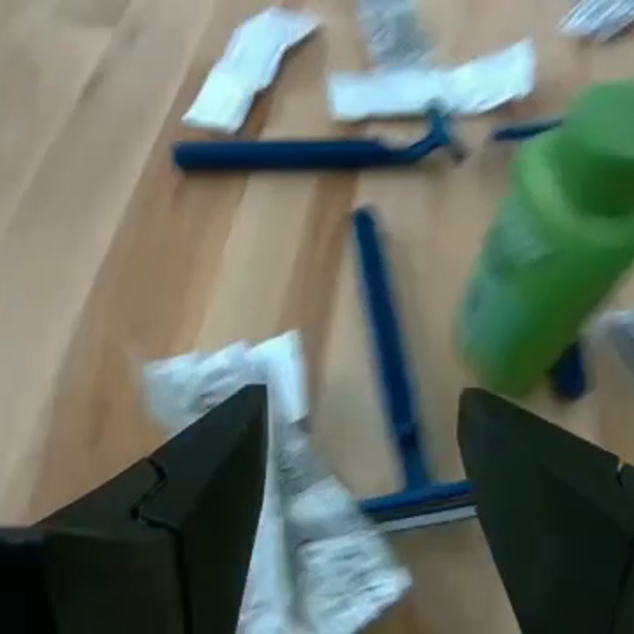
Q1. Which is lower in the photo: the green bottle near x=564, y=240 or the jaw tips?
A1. The jaw tips.

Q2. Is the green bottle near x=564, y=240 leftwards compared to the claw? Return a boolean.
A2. False

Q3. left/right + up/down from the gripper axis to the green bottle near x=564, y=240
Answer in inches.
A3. Right by 1.7 inches and up by 1.2 inches.

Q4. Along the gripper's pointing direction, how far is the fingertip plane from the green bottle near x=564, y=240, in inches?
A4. Approx. 0.9 inches.

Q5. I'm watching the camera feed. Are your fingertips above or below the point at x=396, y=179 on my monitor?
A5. Below.

